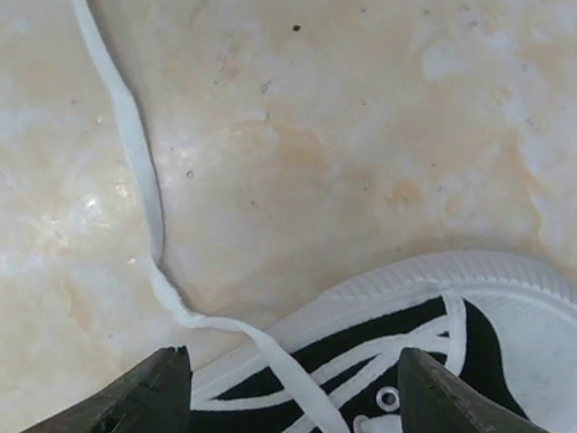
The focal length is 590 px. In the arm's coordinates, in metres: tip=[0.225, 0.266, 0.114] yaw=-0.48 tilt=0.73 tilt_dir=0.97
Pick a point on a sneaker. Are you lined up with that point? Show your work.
Sneaker: at (484, 308)
Spot straight below the gripper: (267, 295)
Gap right in the image ≈ 0.078 m
Gap up in the image ≈ 0.001 m
Image right, in the arm's axes = (cos(yaw), sin(yaw)) = (cos(-0.48), sin(-0.48)) = (0.887, -0.462)
Image up, in the arm's axes = (-sin(yaw), cos(yaw)) = (0.462, 0.887)
Move = gap right · image right + gap up · image up = 0.078 · (0.887, -0.462) + 0.001 · (0.462, 0.887) = (0.070, -0.035) m
Target = tip + move = (0.225, 0.266) + (0.070, -0.035) = (0.295, 0.231) m
Length of the move = √(0.070² + (-0.035)²) = 0.078 m
Lined up (within 0.02 m)? 0.078 ≥ 0.02, so no
